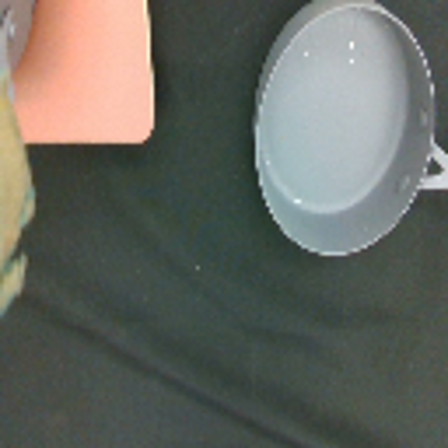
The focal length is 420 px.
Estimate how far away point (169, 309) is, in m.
0.351
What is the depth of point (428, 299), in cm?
35.3
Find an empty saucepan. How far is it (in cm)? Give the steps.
Pixel: (341, 124)
Endpoints: (257, 127), (432, 127)
Span in pixels = 432 − 257 = 175 px
True span ≈ 11.6 cm
Depth = focal length × true span / span in pixels = 420 × 11.6 / 175 = 27.8 cm
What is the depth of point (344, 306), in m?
0.353
